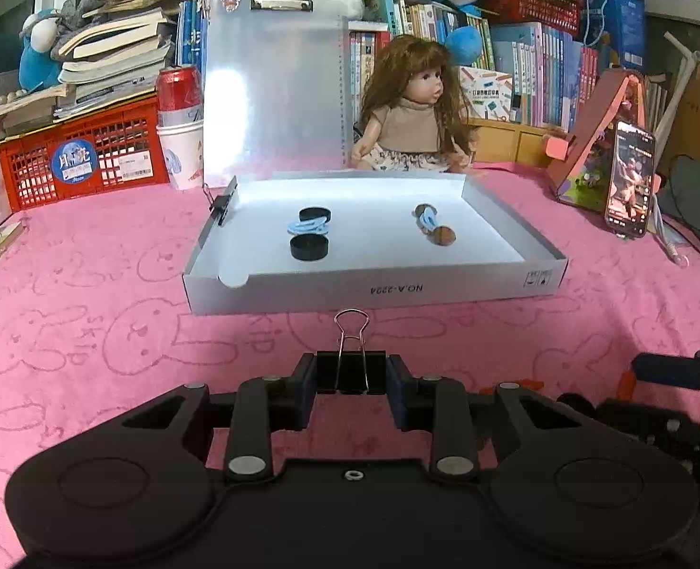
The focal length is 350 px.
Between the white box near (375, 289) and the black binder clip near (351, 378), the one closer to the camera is the black binder clip.
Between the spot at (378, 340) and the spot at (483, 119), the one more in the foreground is the spot at (378, 340).
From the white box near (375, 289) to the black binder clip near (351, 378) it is 109 millimetres.
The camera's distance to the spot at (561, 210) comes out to 460 millimetres.
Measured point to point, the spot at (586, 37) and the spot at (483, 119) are 416 millimetres apart.
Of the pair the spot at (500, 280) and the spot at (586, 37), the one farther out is the spot at (586, 37).
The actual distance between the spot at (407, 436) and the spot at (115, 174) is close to 587 millimetres.
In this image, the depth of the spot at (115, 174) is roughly 482 millimetres.
